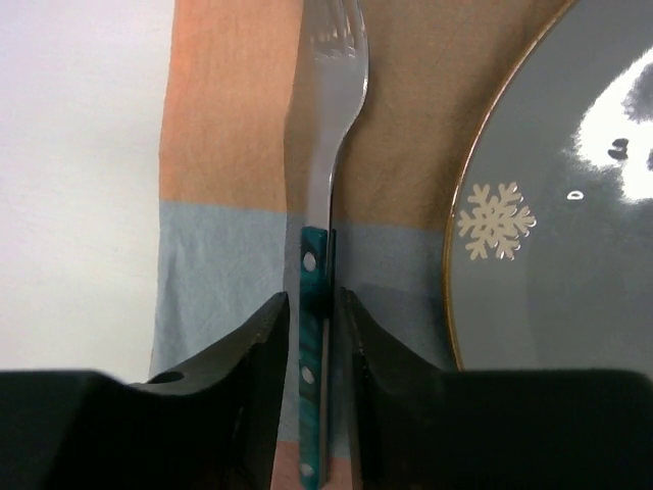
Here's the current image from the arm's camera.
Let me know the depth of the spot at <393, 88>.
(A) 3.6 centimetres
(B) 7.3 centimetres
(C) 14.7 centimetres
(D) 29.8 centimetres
C
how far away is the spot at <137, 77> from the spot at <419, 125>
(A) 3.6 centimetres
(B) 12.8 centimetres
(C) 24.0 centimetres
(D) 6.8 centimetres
B
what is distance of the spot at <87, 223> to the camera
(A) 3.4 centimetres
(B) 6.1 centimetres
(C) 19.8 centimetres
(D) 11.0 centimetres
C
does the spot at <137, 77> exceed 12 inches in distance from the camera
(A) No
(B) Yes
A
